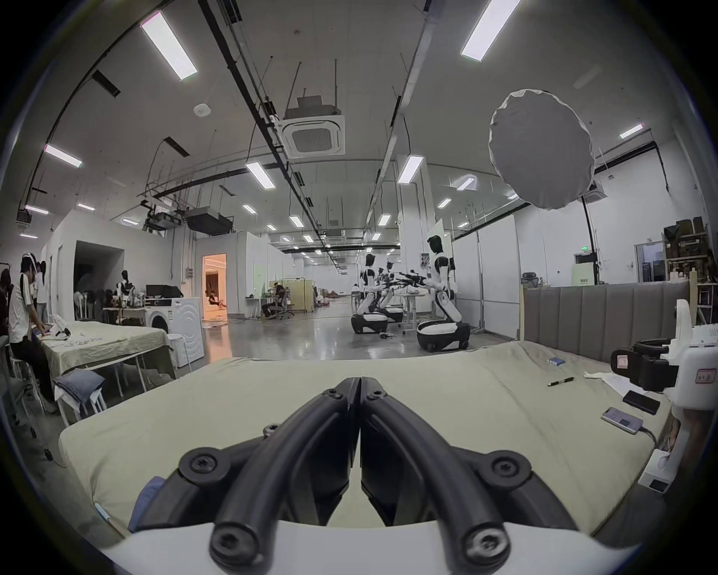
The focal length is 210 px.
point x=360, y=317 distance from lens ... 4.079m
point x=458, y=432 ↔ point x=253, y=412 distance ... 0.620m
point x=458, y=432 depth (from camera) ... 0.436m
